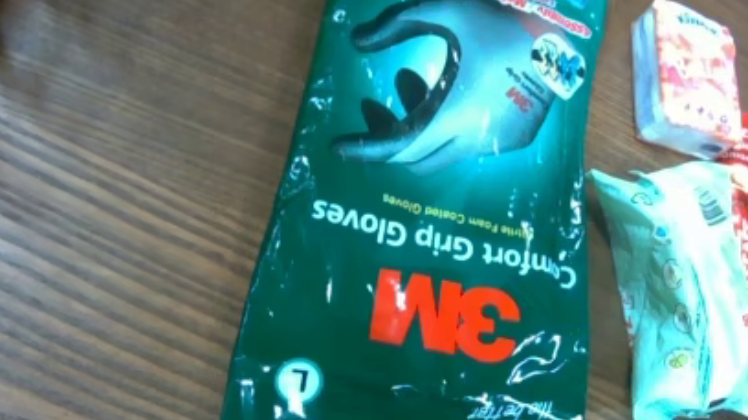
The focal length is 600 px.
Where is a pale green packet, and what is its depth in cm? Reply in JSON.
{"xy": [699, 354], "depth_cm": 24.4}
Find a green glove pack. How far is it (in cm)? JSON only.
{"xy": [402, 413], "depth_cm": 21.5}
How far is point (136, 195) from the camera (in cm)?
21.3
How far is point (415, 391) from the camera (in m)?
0.22
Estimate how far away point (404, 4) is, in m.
0.25
